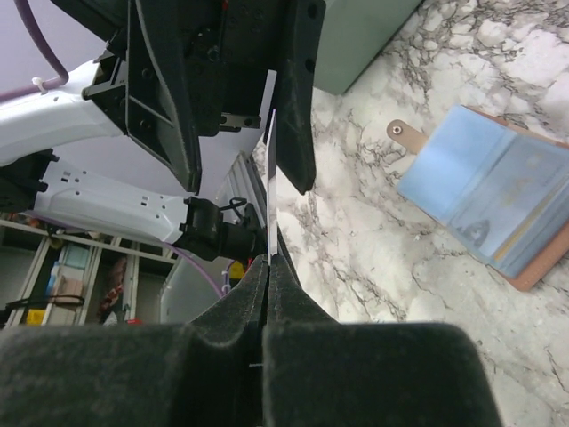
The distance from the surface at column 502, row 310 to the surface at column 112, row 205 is 47.4 centimetres.
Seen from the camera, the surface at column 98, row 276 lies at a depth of 252.0 centimetres.
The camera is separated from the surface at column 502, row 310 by 26.3 centimetres.
